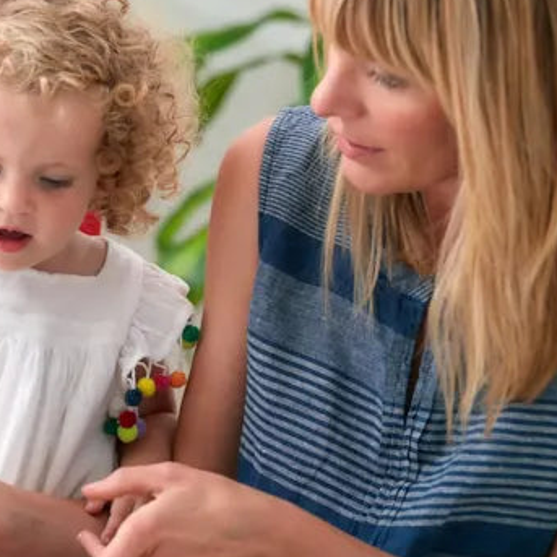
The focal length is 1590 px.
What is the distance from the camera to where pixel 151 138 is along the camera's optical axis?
158 cm

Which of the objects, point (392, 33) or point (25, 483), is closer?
point (392, 33)

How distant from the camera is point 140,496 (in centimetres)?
134

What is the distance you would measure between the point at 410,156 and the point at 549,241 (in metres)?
0.14

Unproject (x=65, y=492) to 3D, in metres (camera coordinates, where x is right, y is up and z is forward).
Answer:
(-0.21, -0.21, 1.58)

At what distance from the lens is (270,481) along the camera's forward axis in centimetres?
154

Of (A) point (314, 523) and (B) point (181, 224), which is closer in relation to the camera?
(A) point (314, 523)

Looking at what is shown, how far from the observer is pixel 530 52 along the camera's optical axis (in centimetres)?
134

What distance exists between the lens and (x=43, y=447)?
1555 mm

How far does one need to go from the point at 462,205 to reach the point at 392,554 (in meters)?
0.32

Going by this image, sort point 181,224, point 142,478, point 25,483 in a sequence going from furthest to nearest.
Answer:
1. point 181,224
2. point 25,483
3. point 142,478

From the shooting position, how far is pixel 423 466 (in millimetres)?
1481

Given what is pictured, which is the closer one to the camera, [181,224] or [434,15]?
[434,15]

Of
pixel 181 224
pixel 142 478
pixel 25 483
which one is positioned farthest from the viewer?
pixel 181 224

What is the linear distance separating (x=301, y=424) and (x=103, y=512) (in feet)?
0.71

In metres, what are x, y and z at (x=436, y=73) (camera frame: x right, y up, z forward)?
(0.13, 0.17, 1.32)

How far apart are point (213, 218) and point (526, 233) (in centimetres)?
38

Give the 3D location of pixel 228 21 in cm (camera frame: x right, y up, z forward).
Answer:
(-10, 51, 318)

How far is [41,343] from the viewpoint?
5.09 ft

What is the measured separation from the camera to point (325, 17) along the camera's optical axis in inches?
53.1

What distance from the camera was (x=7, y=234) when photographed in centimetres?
150

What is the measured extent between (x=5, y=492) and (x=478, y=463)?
1.38 feet

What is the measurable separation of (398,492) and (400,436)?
0.05 m
